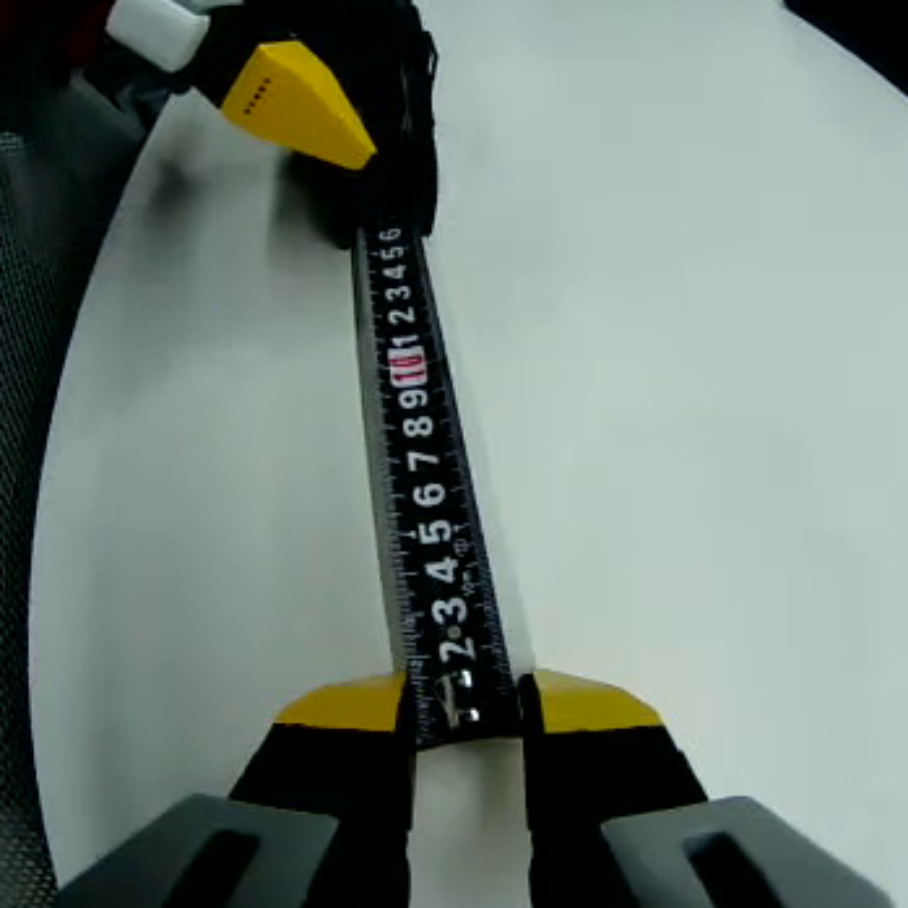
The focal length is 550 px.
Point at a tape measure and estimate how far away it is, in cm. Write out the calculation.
Pixel: (435, 563)
Edge pixels: (375, 489), (469, 470)
Apparent span = √((469 - 375)² + (489 - 470)²) = 96 px
Actual span ≈ 2.4 cm
Distance from the camera = focal length × actual span / apparent span = 550 × 2.4 / 96 = 13.8 cm
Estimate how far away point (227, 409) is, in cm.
16.7
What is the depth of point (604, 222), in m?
0.200
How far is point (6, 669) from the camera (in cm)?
13.2
